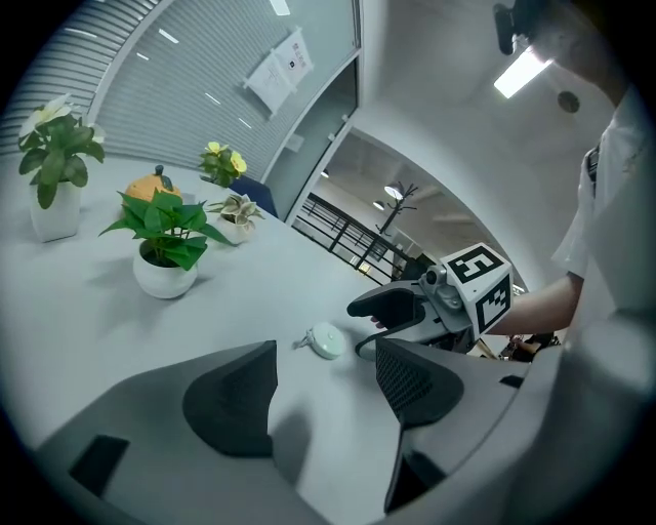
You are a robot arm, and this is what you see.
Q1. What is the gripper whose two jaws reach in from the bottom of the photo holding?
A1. It isn't holding anything; its jaws are open and empty.

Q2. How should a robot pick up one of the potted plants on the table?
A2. Grip the pot, not the leaves.

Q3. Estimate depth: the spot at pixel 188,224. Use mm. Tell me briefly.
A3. The spot at pixel 188,224 sits 109 mm from the camera.

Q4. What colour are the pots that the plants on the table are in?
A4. The plant pots are white.

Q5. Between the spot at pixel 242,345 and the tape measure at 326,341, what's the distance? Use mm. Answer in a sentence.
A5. In the real scene, the spot at pixel 242,345 and the tape measure at 326,341 are separated by 96 mm, point to point.

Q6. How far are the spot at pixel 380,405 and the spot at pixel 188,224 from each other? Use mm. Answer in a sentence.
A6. A straight line from the spot at pixel 380,405 to the spot at pixel 188,224 would be 275 mm long.

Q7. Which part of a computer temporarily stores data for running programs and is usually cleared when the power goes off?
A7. RAM (random-access memory)

